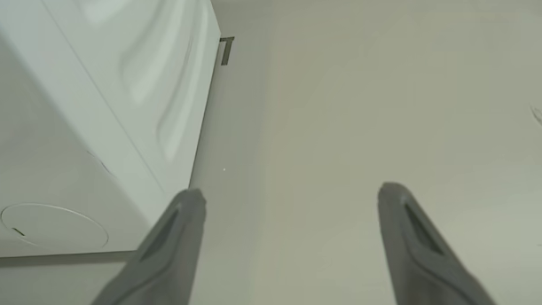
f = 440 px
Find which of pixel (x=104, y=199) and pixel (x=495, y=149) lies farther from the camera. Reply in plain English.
Between pixel (x=104, y=199) and pixel (x=495, y=149), the more distant from the lens is pixel (x=495, y=149).
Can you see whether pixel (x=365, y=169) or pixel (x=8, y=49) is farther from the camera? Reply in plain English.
Between pixel (x=365, y=169) and pixel (x=8, y=49), the object deeper in the scene is pixel (x=365, y=169).
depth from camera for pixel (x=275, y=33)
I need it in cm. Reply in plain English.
The depth of pixel (x=275, y=33) is 79.7 cm.
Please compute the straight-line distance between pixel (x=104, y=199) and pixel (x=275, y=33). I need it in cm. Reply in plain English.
The actual distance between pixel (x=104, y=199) and pixel (x=275, y=33) is close to 48.0 cm.
